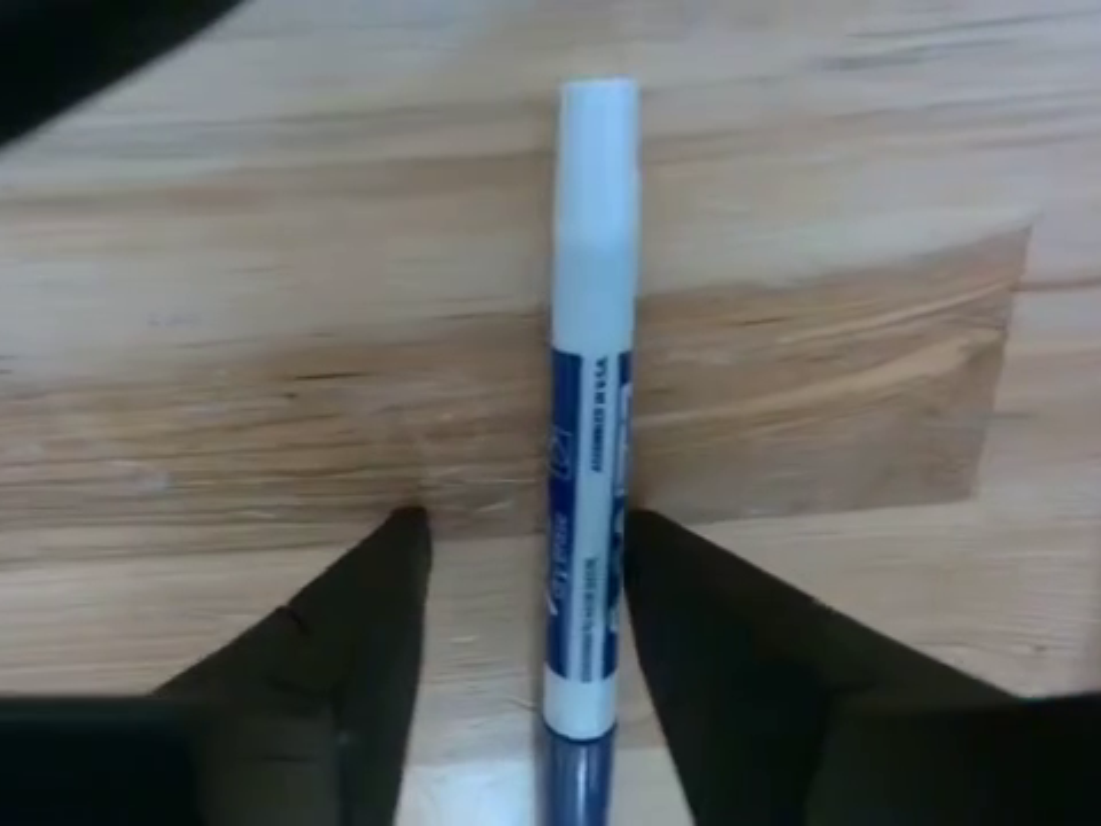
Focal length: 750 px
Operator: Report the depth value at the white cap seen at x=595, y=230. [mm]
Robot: Around 83 millimeters.
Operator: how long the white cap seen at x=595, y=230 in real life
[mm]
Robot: Around 30 millimeters.
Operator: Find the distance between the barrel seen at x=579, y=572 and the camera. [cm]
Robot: Around 9.8 centimeters.
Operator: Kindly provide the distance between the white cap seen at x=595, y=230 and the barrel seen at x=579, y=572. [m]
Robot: Around 0.044 meters.
